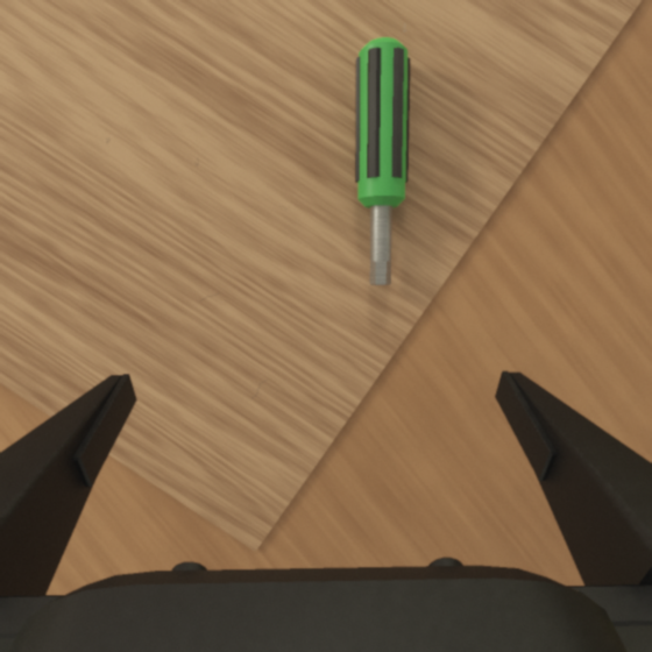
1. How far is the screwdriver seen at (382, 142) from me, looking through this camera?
7 inches
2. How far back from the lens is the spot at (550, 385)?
8 inches
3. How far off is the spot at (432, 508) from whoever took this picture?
8 inches
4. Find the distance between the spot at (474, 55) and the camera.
7 inches
